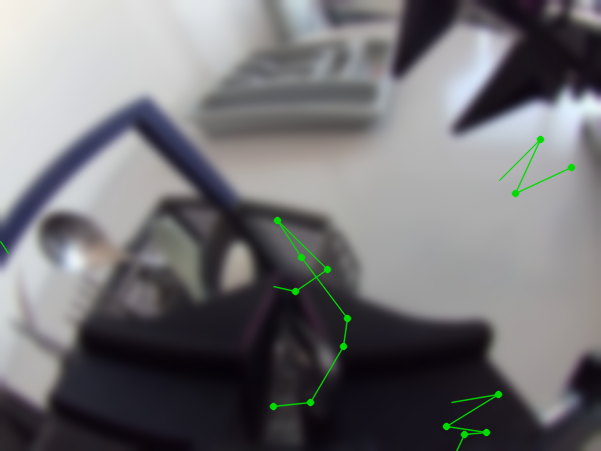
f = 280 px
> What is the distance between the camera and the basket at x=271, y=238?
The basket at x=271, y=238 lies at roughly 7.5 in from the camera.
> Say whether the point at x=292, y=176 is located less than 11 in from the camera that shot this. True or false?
false
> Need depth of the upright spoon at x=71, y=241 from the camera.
The camera is separated from the upright spoon at x=71, y=241 by 5.8 in.
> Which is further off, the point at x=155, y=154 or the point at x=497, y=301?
As for the point at x=155, y=154 and the point at x=497, y=301, the farther away is the point at x=155, y=154.
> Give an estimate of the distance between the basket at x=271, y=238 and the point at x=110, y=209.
The estimated distance from the point at x=110, y=209 to the basket at x=271, y=238 is 18.1 in.
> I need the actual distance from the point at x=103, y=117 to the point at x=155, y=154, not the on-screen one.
From the point at x=103, y=117 to the point at x=155, y=154 it is 7.3 in.
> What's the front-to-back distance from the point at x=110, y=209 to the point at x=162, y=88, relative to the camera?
Subtracting the depth of the point at x=110, y=209 from that of the point at x=162, y=88 gives 6.9 in.
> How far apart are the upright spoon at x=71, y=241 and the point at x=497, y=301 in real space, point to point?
The distance separating the upright spoon at x=71, y=241 and the point at x=497, y=301 is roughly 12.8 in.
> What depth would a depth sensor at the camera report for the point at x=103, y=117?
The depth of the point at x=103, y=117 is 20.4 in.
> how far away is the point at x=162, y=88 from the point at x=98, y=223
The point at x=98, y=223 and the point at x=162, y=88 are 16.6 in apart.
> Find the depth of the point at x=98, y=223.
The distance between the camera and the point at x=98, y=223 comes out to 18.3 in.
